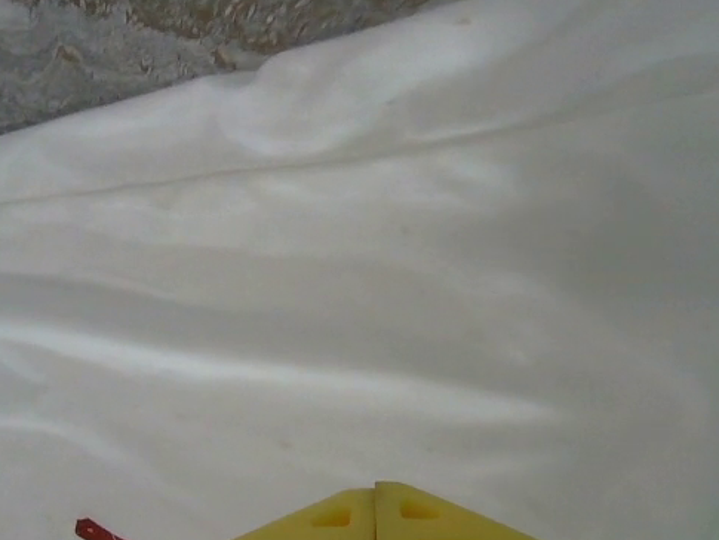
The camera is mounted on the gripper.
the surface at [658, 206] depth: 13 centimetres
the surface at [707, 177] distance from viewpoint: 13 centimetres
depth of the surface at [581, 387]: 14 centimetres
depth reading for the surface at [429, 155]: 15 centimetres
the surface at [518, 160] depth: 14 centimetres
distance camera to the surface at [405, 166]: 15 centimetres
